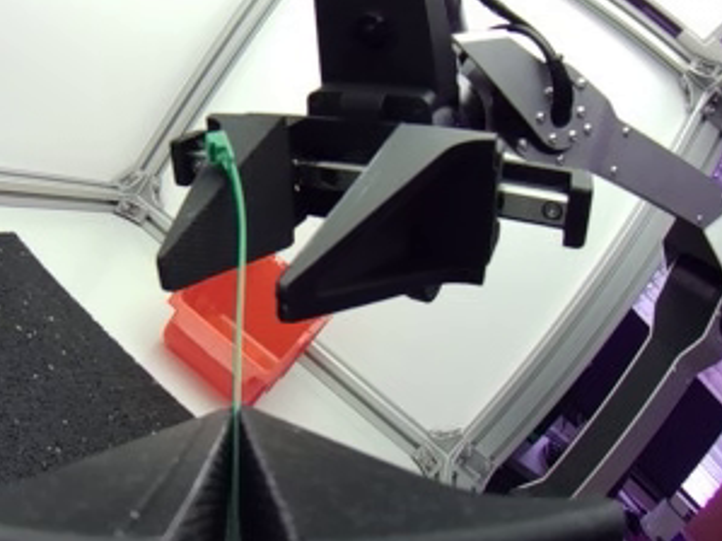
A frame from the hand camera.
**Question:** Can you estimate how far the point at (650, 481) is from the point at (141, 387), in centimetres?
**Answer:** About 191.5 cm.

**Question:** Quick sanity check: the point at (440, 310) more than 160 cm out from the camera? (yes/no)
**Answer:** No.

**Question:** Camera distance of the point at (266, 346), in centimetres?
**Answer:** About 77.8 cm.

